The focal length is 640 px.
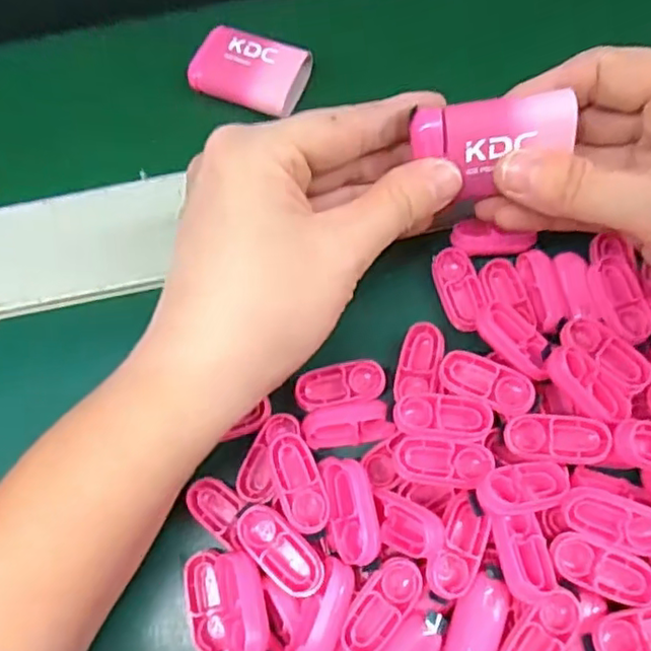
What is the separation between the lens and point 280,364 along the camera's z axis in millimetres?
189

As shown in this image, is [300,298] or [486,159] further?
[486,159]

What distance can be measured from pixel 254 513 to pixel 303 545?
0.79 inches

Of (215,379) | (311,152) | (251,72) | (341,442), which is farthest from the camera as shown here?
(251,72)

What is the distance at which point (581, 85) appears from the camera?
0.699 ft

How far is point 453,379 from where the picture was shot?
0.234m

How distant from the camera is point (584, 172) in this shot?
20.0 cm

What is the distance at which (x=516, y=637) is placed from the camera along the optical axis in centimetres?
20.3

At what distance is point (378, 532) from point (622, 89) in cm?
16.6

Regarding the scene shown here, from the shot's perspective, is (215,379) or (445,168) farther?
(445,168)

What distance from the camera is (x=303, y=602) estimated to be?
0.696 ft

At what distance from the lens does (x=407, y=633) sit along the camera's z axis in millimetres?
204

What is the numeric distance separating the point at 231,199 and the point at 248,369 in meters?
0.050

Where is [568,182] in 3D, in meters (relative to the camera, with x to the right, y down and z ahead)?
(0.076, -0.045, 0.202)

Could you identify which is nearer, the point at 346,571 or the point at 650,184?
the point at 650,184

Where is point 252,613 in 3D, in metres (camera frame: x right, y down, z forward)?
(-0.023, 0.091, 0.202)

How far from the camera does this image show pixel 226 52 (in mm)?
292

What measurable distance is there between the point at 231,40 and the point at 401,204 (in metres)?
0.145

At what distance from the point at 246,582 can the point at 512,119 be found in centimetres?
17.3

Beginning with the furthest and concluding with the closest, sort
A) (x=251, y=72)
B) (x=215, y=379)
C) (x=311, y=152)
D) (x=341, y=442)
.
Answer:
1. (x=251, y=72)
2. (x=341, y=442)
3. (x=311, y=152)
4. (x=215, y=379)

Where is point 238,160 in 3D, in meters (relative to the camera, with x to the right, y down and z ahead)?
(-0.026, -0.049, 0.190)

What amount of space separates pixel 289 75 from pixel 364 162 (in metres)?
0.091

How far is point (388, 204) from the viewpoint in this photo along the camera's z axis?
20.4 cm
